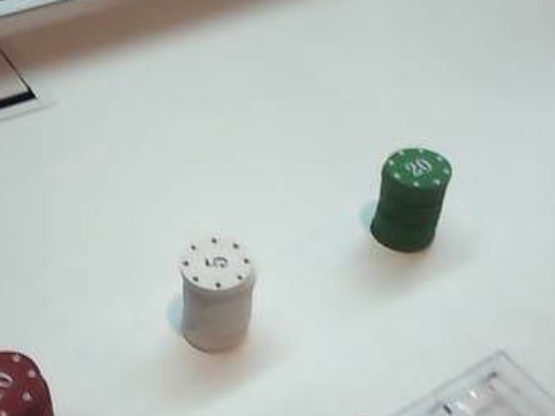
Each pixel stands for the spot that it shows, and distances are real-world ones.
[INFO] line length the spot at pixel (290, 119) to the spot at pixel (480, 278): 0.193 m
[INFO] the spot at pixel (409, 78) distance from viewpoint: 0.626 m
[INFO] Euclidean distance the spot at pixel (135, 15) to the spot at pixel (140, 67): 0.088 m
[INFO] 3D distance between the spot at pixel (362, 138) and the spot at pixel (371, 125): 0.019 m
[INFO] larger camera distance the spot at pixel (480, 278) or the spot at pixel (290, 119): the spot at pixel (290, 119)
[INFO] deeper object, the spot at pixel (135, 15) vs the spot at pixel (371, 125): the spot at pixel (135, 15)
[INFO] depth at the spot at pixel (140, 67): 0.618 m
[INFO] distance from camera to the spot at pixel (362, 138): 0.562 m
